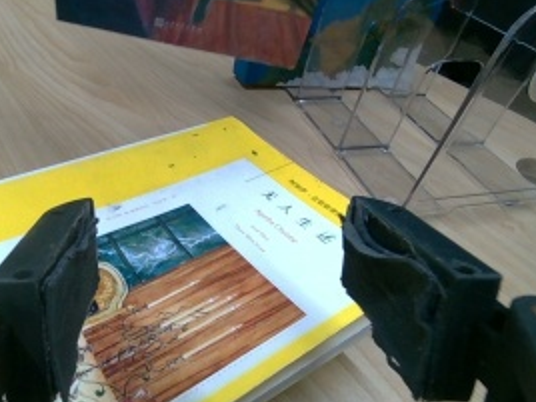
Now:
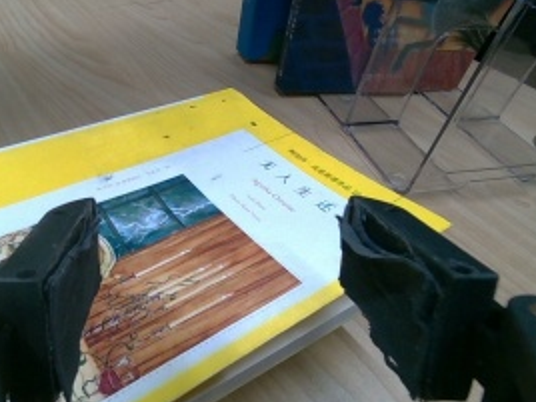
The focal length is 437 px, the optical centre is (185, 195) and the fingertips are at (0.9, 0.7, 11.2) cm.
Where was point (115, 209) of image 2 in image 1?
[125, 239]
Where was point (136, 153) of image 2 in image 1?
[143, 182]
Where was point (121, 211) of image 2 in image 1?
[130, 241]
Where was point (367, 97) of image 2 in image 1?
[358, 120]
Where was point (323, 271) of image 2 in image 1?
[325, 304]
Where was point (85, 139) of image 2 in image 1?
[92, 167]
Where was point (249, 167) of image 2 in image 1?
[251, 197]
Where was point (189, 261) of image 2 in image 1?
[198, 291]
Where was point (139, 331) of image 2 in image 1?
[153, 362]
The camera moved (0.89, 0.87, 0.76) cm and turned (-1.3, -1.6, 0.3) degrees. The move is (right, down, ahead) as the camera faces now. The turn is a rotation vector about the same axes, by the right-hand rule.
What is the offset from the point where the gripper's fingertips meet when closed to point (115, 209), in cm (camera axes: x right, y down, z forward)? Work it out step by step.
Same point in image 1: (125, 239)
Lens distortion: small
With the camera's turn undone = (125, 239) rotated by (1.3, 1.6, -0.3) degrees = (138, 229)
Disparity in x = 138 − 115 = 23 px
Pixels from centre = 138 − 185 = -47 px
Depth = (focal length × move right − pixels from centre × move ahead) / disparity = (437 × 0.89 − (-47) × 0.76) / 23 = (388.93 − (-35.72)) / 23 = 424.65 / 23 = 18.5 cm
Right of the camera = (x − centre x) × depth / focal length = (115 − 185) × 18.5 / 437 = -3.0 cm
Down from the camera = (y − centre y) × depth / focal length = (209 − 195) × 18.5 / 437 = 0.6 cm
From the fingertips = (right, down, depth) − fingertips = (-3.0, 0.6, 18.5) − (0.9, 0.7, 11.2) = (-3.9, -0.1, 7.3) cm
Is that point where the fingertips would close? no
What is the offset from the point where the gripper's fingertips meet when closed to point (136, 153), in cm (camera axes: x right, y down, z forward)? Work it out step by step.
Same point in image 1: (143, 182)
Lens distortion: small
With the camera's turn undone = (143, 182) rotated by (1.3, 1.6, -0.3) degrees = (155, 172)
Disparity in x = 155 − 136 = 19 px
Pixels from centre = 155 − 185 = -30 px
Depth = (focal length × move right − pixels from centre × move ahead) / disparity = (437 × 0.89 − (-30) × 0.76) / 19 = (388.93 − (-22.8)) / 19 = 411.73 / 19 = 21.7 cm
Right of the camera = (x − centre x) × depth / focal length = (136 − 185) × 21.7 / 437 = -2.4 cm
Down from the camera = (y − centre y) × depth / focal length = (153 − 195) × 21.7 / 437 = -2.1 cm
From the fingertips = (right, down, depth) − fingertips = (-2.4, -2.1, 21.7) − (0.9, 0.7, 11.2) = (-3.3, -2.8, 10.5) cm
Is that point where the fingertips would close? no
